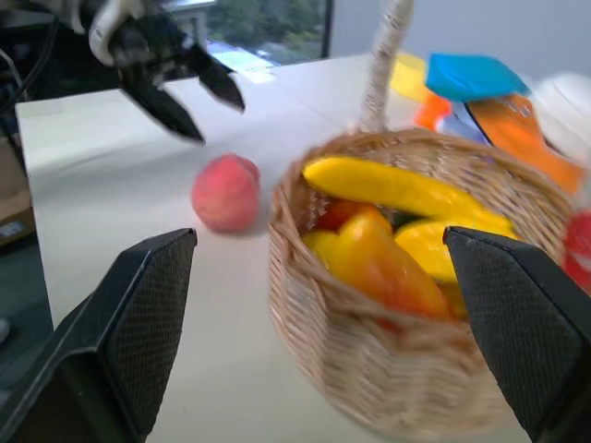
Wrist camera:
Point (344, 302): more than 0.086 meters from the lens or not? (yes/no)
Yes.
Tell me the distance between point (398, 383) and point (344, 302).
About 0.049 meters.
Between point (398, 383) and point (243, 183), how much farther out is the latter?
About 0.155 meters.
